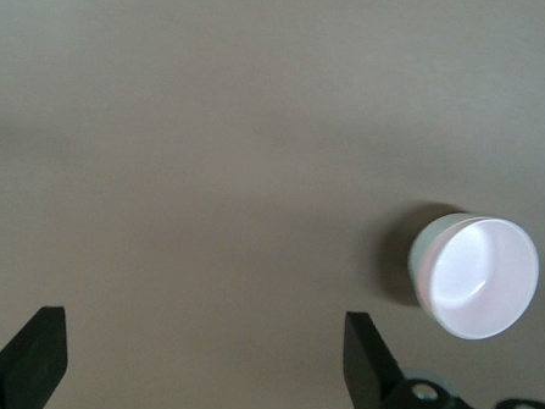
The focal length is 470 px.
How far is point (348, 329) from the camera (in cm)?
14.4
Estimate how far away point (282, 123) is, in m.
0.461
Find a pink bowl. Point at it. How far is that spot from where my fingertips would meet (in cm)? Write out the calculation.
Where the fingertips would meet: pixel (205, 338), depth ≈ 16.4 cm
Pink bowl: pixel (478, 275), depth ≈ 47.0 cm
Ahead = object depth - fingertip depth = 47.0 - 16.4 = 30.6 cm
Right of the fingertips ≈ 25.4 cm
Down from the fingertips ≈ 5.4 cm
Total distance = √(ahead² + right² + down²) = √(30.6² + 25.4² + 5.4²) = 40.1 cm
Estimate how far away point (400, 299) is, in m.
0.504
